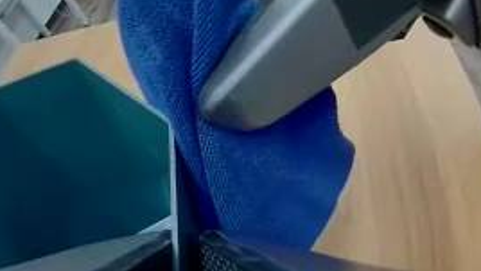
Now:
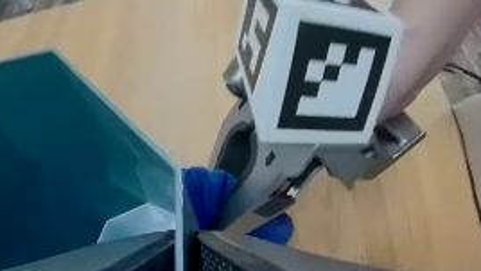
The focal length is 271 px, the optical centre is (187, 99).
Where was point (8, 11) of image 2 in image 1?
[66, 26]
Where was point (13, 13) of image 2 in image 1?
[70, 27]
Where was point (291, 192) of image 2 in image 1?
moved
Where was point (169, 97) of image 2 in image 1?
hidden
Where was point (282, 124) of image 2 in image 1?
moved
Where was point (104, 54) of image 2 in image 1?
hidden
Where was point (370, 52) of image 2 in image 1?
moved
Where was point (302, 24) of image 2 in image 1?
moved
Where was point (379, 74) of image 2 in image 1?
moved
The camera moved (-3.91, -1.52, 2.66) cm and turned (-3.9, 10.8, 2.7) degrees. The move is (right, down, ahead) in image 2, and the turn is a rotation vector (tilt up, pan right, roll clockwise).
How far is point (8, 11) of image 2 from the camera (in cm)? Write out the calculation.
Same point in image 1: (66, 26)
Lens distortion: too large to triangulate
Depth ≈ 220.1 cm
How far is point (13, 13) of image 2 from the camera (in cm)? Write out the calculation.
Same point in image 1: (70, 27)
Lens distortion: too large to triangulate
Depth ≈ 216.5 cm
